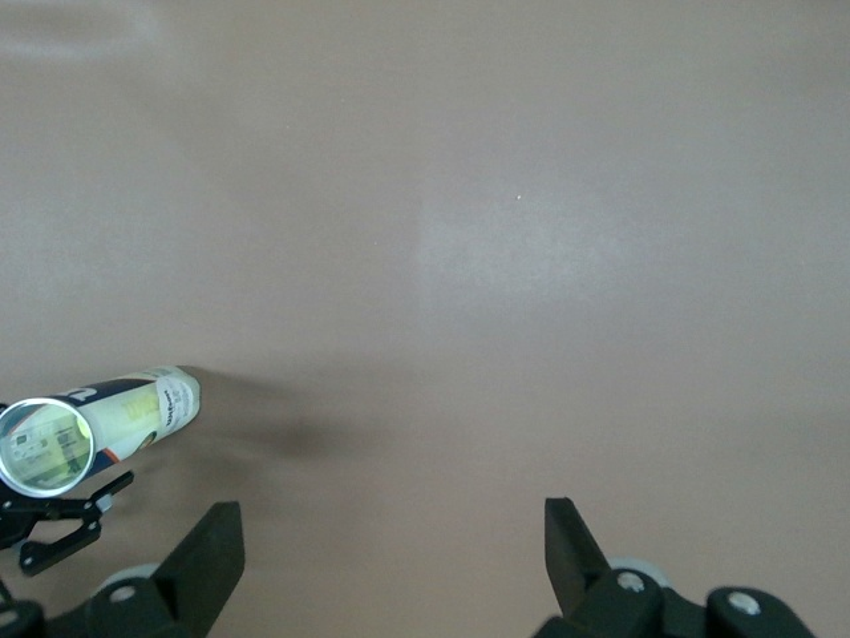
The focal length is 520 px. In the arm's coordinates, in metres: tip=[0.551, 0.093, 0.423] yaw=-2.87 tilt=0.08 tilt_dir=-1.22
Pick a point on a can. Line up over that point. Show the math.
Can: at (106, 424)
Going straight down, the gripper lands at: (417, 361)
Offset right in the picture: about -0.240 m
Offset up in the picture: about -0.027 m
Picture right, in the arm's axes = (cos(yaw), sin(yaw)) = (cos(-2.87), sin(-2.87)) = (-0.963, -0.268)
Picture up, in the arm's axes = (-sin(yaw), cos(yaw)) = (0.268, -0.963)
Move = offset right * picture right + offset up * picture up = -0.240 * (-0.963, -0.268) + (-0.027) * (0.268, -0.963) = (0.224, 0.090) m
Goal = tip + move = (0.551, 0.093) + (0.224, 0.090) = (0.775, 0.183) m
Length of the move = sqrt(0.224^2 + 0.090^2) = 0.241 m
Lined up already (within 0.02 m)? 0.241 >= 0.02, so no
